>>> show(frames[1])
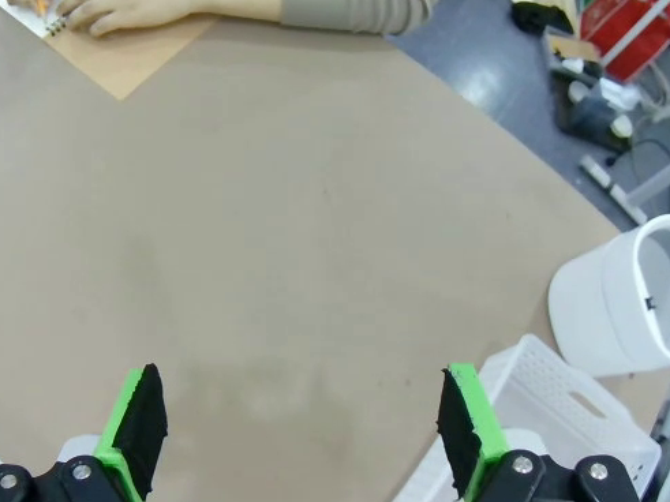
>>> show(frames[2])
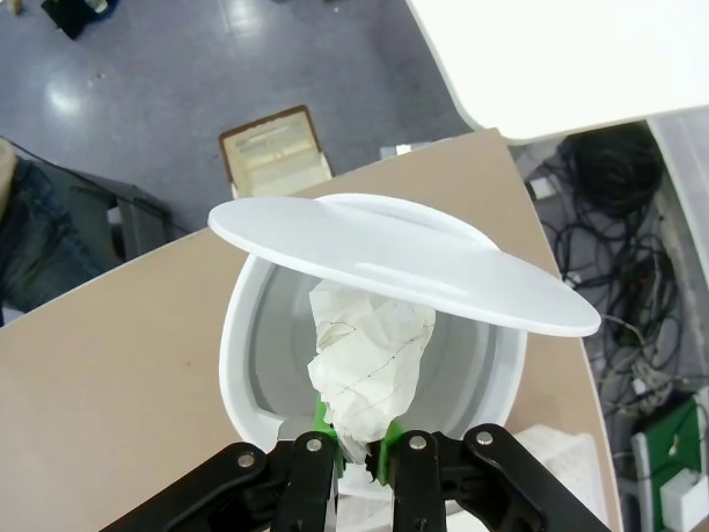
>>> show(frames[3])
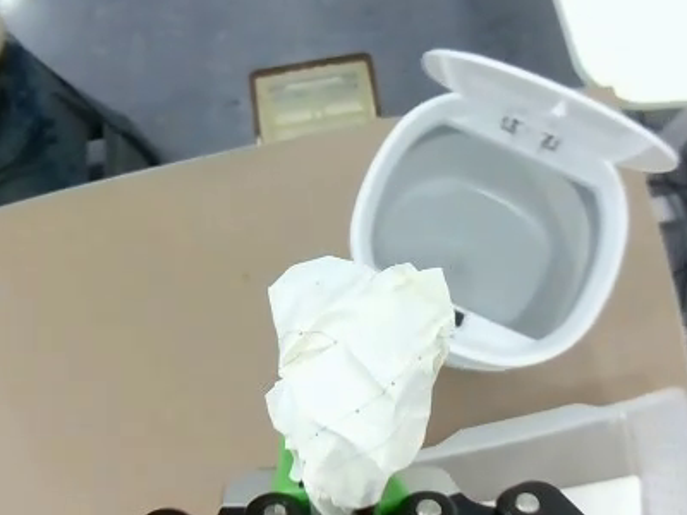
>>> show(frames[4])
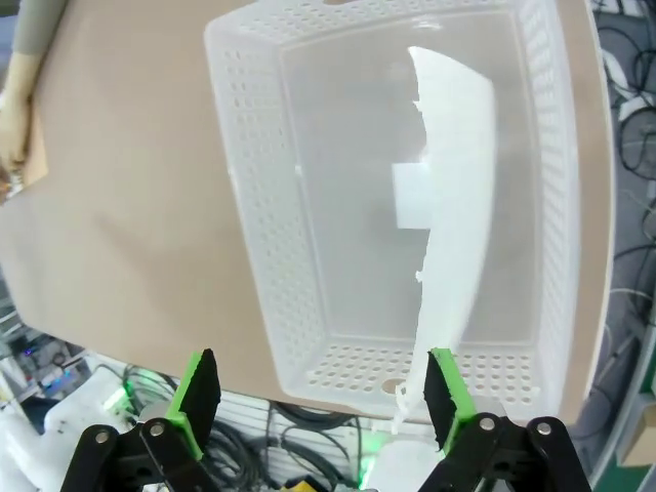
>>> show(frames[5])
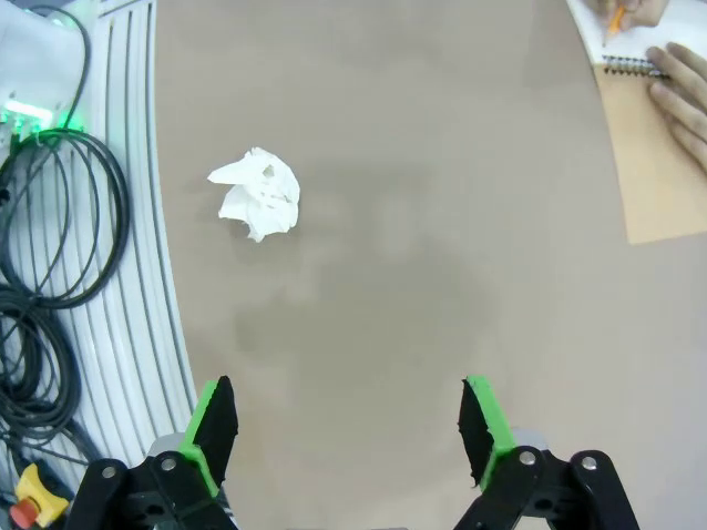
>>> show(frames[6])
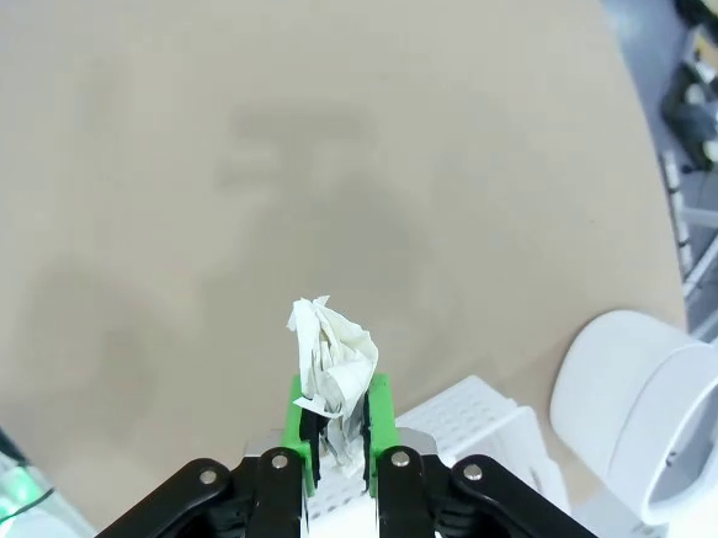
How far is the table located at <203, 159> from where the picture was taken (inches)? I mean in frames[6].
The table located at <203, 159> is at a depth of 10.2 in.
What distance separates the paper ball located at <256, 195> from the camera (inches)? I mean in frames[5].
Seen from the camera, the paper ball located at <256, 195> lies at a depth of 9.0 in.
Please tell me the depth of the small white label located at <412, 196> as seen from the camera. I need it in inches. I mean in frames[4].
The camera is separated from the small white label located at <412, 196> by 10.7 in.
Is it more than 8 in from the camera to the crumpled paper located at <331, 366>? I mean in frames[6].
No
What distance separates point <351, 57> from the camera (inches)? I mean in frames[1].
Point <351, 57> sits 20.7 in from the camera.
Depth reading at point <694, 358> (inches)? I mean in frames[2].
The image puts point <694, 358> at a depth of 43.4 in.
